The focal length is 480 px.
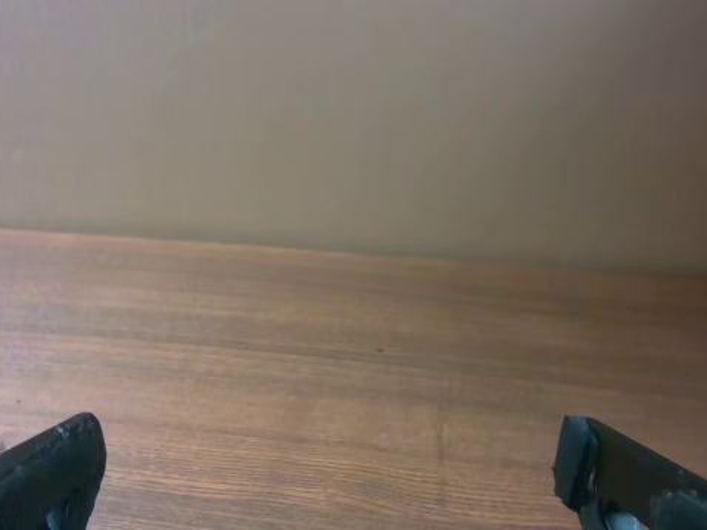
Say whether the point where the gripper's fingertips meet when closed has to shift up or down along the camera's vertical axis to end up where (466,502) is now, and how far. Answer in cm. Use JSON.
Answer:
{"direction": "down", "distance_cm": 11.4}

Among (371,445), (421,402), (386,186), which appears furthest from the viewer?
(386,186)

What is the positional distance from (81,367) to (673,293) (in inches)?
25.26

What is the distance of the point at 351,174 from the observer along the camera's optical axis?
59.7 cm

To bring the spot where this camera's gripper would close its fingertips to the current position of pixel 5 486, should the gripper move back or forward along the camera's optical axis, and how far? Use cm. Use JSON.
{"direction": "back", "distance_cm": 2.9}

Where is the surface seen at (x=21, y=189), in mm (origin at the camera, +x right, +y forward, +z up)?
(-443, 618, 101)

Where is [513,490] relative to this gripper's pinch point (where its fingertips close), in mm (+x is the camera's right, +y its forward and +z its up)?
(106, 216, -112)

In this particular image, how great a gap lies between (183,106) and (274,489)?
1.489 ft

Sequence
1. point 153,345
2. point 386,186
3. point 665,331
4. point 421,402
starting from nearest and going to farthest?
point 421,402
point 153,345
point 665,331
point 386,186

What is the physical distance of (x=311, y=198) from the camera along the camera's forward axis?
0.61m

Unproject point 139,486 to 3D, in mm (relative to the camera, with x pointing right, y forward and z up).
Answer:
(-134, 292, -138)

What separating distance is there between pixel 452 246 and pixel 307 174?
21.3 cm

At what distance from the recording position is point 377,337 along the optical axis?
1.500 ft

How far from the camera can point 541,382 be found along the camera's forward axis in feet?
1.36

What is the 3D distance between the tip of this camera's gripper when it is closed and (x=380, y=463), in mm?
251

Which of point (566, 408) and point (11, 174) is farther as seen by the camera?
point (11, 174)

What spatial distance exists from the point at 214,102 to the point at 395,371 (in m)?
0.38

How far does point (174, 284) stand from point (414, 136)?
0.33 meters

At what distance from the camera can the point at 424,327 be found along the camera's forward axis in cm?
47.9

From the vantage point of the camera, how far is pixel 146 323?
1.491ft

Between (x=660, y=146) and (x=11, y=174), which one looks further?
(x=11, y=174)

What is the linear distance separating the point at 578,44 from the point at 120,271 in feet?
1.88

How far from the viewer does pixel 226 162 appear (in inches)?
23.40

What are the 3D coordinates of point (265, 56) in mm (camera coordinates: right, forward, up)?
(-100, 540, 238)

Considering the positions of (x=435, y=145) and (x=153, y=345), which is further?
(x=435, y=145)

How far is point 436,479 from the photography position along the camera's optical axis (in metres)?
0.32

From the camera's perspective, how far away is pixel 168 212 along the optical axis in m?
0.63
